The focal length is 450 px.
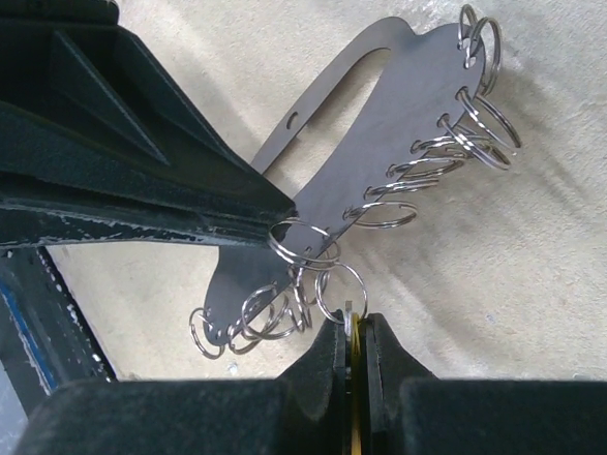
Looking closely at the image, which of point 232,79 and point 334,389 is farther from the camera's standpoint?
point 232,79

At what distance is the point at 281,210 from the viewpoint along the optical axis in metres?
0.14

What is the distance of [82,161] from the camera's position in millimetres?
113

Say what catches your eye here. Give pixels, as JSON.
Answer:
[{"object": "small split ring", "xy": [341, 291]}]

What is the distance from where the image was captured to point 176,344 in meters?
0.27

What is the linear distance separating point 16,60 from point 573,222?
0.547ft

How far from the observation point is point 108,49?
0.15m

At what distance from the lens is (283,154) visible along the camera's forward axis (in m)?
0.20

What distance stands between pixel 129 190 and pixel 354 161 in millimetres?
70

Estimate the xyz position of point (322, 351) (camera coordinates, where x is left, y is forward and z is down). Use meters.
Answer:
(-0.004, 0.102, 0.028)

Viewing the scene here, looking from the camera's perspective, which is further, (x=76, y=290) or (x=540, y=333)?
(x=76, y=290)

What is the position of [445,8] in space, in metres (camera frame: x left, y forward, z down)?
(-0.051, 0.155, -0.078)

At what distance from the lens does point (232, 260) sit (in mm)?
181

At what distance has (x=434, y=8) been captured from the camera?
157 millimetres

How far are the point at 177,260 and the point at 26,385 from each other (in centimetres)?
20.3

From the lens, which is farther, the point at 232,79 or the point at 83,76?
the point at 232,79

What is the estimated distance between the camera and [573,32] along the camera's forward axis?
131 mm

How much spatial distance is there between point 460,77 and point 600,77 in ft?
0.16
